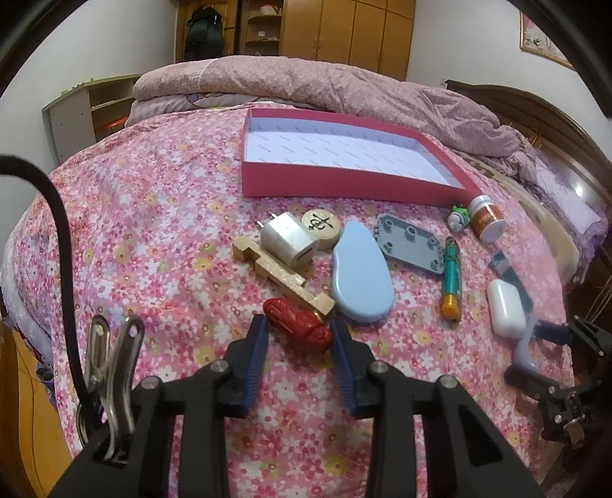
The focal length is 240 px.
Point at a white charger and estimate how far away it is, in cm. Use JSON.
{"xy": [285, 237], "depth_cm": 14.0}
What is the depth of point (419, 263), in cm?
16.7
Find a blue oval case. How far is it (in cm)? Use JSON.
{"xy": [362, 286], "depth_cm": 13.6}
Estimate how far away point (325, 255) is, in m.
0.17
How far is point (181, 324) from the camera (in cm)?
11.8
